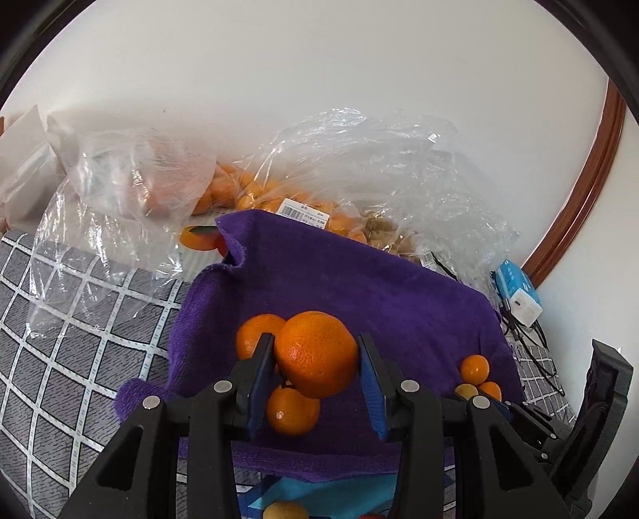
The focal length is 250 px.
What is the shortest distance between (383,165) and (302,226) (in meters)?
0.158

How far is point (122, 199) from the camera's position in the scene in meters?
0.161

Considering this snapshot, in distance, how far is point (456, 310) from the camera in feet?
0.926

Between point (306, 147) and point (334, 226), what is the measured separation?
0.354ft

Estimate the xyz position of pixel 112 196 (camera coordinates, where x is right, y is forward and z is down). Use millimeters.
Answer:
(-185, 157, -73)

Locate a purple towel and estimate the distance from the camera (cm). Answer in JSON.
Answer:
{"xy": [339, 280], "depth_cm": 24.8}

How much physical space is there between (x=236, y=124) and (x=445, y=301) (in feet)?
1.202

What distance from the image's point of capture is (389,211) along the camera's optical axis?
0.324 meters

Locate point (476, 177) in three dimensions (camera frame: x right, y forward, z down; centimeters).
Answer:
(28.7, 34.4, -17.9)

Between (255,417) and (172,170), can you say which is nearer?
(255,417)

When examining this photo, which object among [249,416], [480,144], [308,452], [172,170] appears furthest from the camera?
[480,144]

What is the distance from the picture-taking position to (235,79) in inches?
9.29

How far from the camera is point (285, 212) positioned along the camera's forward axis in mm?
268

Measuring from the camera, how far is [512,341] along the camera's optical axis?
0.304 metres

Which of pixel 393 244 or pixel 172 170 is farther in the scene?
pixel 393 244

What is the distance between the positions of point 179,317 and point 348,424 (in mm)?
131

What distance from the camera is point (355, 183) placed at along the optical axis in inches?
12.12

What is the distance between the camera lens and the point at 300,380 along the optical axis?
0.098 m
